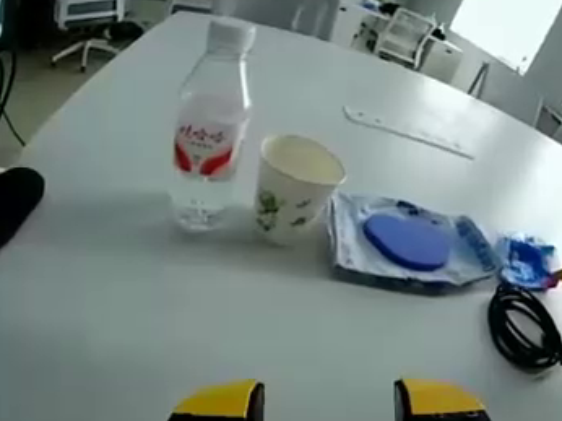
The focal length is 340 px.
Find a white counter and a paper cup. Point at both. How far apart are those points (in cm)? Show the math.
White counter: at (125, 317), depth ≈ 20.4 cm
Paper cup: at (294, 187), depth ≈ 25.6 cm
Difference in the image plane ≈ 14.9 cm
Depth difference = 25.6 - 20.4 = 5.2 cm
Distance = sqrt(difference in the image plane^2 + depth difference^2) = sqrt(14.9^2 + 5.2^2) = 15.8 cm
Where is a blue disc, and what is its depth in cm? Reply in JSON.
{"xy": [405, 241], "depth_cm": 35.3}
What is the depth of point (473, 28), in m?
3.378
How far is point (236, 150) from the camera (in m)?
0.240
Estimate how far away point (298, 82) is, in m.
0.615
